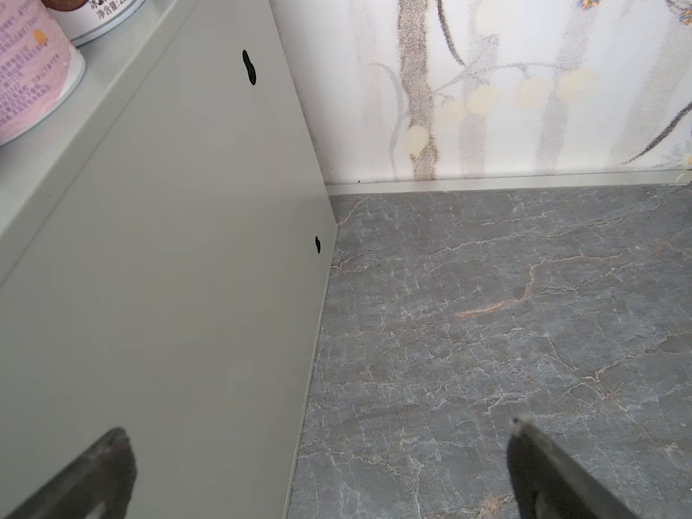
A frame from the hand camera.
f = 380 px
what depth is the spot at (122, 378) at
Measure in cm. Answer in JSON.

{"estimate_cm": 16.6}

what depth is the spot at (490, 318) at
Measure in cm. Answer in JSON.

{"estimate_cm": 43.9}

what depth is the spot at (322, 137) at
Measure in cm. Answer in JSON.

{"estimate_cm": 55.4}

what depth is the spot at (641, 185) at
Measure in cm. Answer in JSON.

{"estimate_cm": 49.6}

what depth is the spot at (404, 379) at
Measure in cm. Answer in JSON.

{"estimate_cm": 42.1}

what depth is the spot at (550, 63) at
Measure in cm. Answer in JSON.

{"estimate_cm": 43.7}

